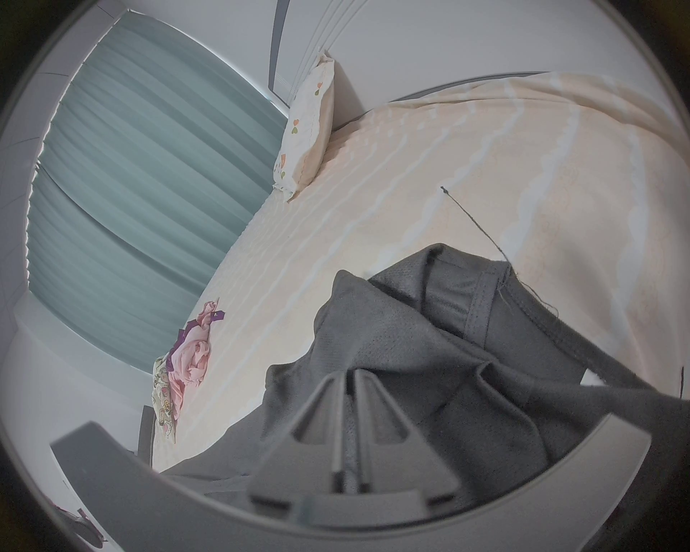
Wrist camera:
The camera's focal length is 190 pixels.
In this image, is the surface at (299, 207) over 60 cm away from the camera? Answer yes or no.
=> No
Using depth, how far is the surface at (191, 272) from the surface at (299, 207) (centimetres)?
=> 153.2
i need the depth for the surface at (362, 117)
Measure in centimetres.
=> 47.8
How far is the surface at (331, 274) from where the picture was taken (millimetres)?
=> 198
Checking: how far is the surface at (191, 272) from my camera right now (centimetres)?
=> 133.2
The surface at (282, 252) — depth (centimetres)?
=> 33.4
